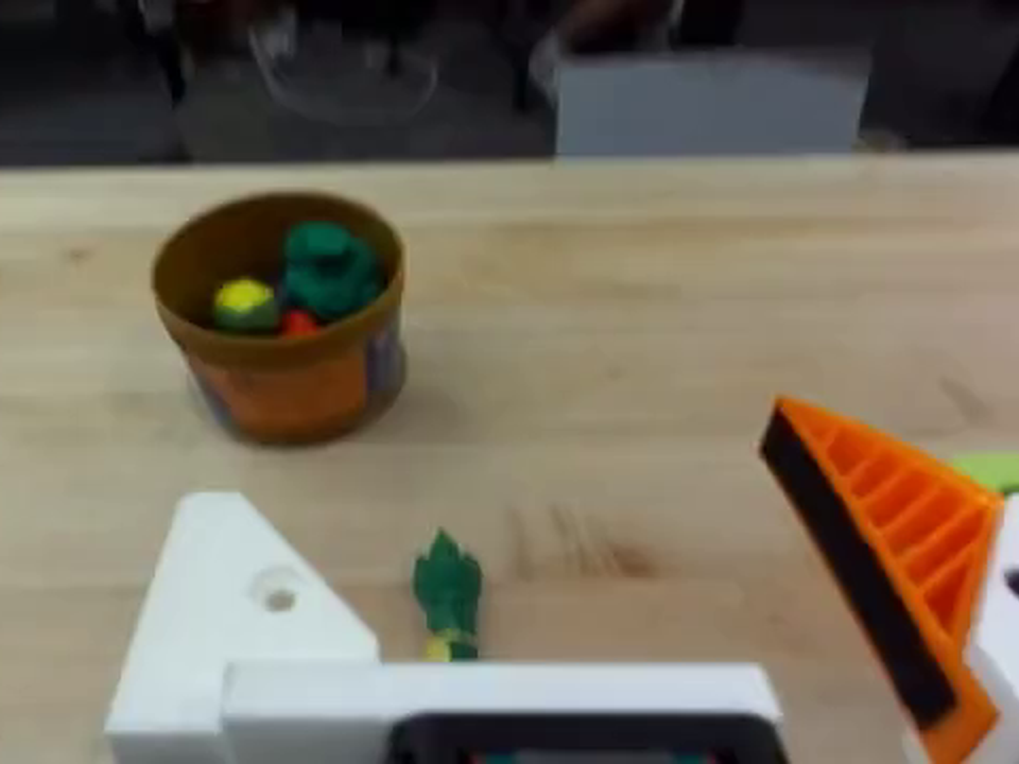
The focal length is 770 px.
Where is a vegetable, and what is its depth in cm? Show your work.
Pixel: (451, 591)
Edges: (415, 595), (480, 595)
Size in pixels = 480 - 415 = 65 px
Real size: about 3.3 cm
Depth = focal length * real size / size in pixels = 770 * 3.3 / 65 = 39.1 cm
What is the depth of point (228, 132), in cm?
252.0
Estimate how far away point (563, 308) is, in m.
0.544
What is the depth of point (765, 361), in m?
0.504
